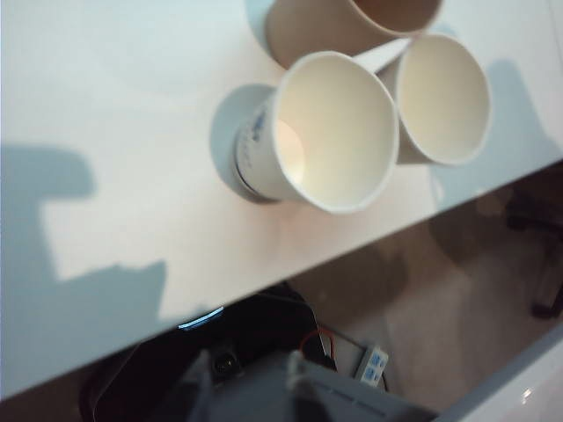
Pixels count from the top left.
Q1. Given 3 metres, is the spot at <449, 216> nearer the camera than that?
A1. yes

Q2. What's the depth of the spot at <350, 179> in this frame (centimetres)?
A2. 22.4 centimetres

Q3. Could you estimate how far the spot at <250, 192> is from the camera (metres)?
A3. 0.260 metres

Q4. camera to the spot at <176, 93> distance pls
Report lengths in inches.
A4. 9.4 inches

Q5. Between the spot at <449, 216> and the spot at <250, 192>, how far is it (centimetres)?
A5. 128.7 centimetres

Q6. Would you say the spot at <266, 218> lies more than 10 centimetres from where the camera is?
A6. yes

